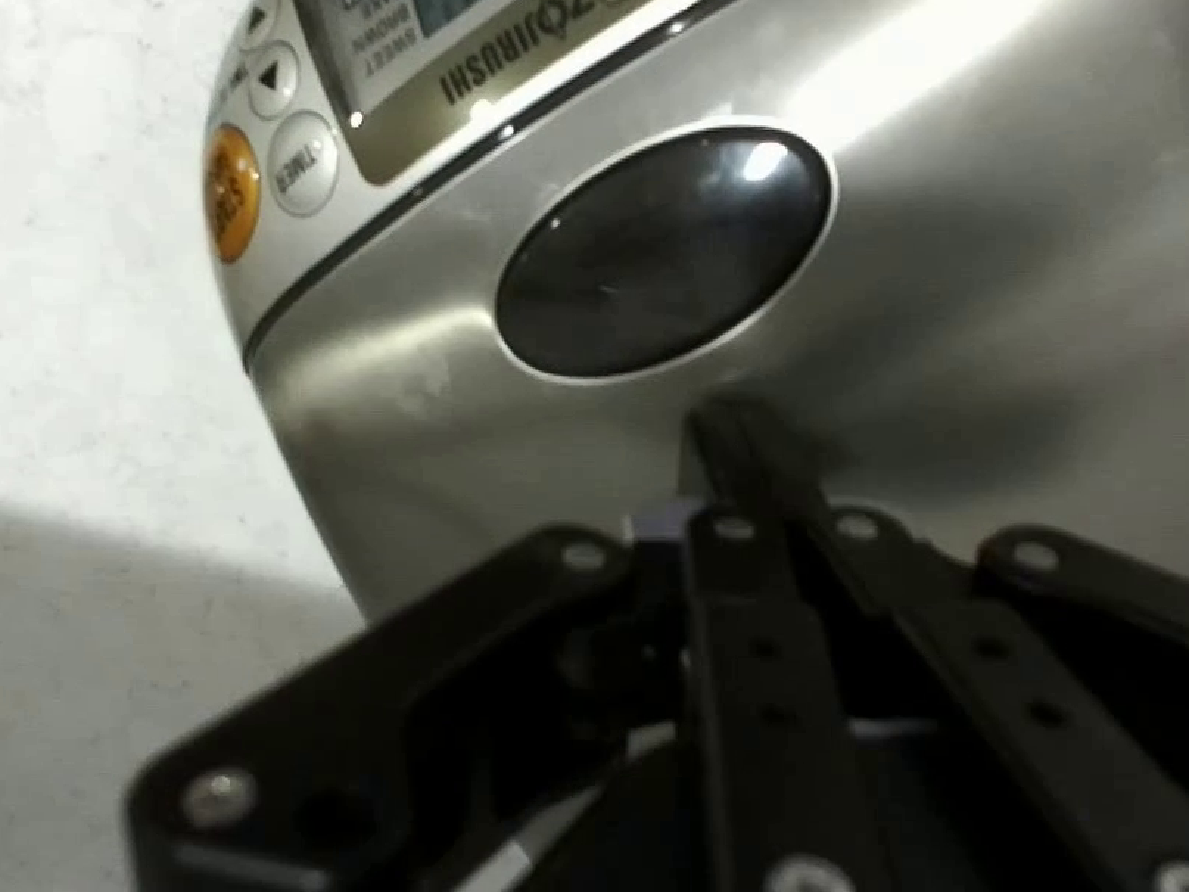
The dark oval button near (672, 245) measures 3 cm across.
